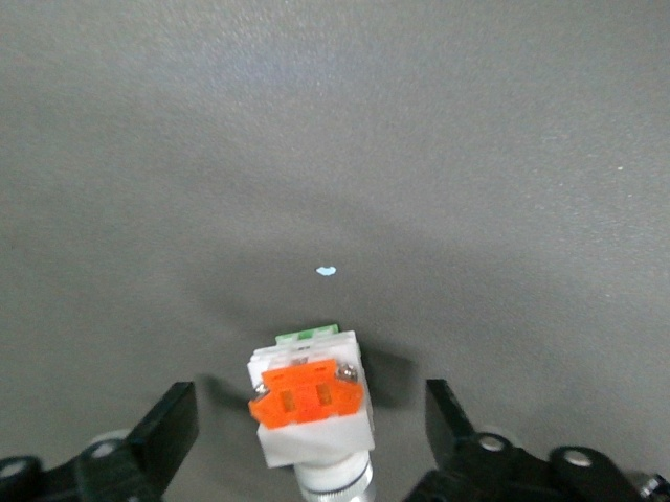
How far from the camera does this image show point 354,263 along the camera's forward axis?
5.82 inches

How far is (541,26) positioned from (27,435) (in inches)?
9.75

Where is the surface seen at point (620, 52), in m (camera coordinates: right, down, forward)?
(0.091, -0.066, 0.130)

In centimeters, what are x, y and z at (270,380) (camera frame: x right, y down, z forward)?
(-2.1, 4.0, 12.9)

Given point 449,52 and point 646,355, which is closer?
point 449,52

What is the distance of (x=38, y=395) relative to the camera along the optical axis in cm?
16.3

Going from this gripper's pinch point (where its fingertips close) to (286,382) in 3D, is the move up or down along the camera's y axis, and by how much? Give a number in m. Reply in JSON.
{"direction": "up", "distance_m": 0.022}

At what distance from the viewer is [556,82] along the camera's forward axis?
133 millimetres

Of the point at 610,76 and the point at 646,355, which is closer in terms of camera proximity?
the point at 610,76

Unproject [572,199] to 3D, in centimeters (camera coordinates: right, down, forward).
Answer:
(8.2, -2.0, 14.1)

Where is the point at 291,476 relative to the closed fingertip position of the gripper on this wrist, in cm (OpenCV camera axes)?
(-0.9, 3.0, 0.4)

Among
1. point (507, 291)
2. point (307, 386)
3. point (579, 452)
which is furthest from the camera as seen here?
point (507, 291)

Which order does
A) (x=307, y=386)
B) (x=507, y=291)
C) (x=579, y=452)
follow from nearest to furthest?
(x=579, y=452), (x=307, y=386), (x=507, y=291)

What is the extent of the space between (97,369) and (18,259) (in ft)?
0.167

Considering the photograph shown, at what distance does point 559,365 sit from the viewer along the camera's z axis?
155 millimetres

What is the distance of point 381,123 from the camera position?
0.137 m

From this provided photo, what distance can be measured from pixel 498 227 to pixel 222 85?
0.107 metres

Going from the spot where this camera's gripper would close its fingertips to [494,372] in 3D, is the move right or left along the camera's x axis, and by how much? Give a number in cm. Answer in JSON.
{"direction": "right", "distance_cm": 7.1}

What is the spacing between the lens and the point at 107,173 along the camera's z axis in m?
0.143

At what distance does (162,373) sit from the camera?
6.29 inches

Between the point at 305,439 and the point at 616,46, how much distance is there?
0.163 metres

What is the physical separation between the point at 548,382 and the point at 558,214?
0.065 m

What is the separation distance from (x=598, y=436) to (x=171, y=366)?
0.172 m

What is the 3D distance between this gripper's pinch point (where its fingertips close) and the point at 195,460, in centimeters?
5.5

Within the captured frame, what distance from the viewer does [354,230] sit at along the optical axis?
145 mm

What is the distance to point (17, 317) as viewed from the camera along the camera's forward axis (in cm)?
15.6
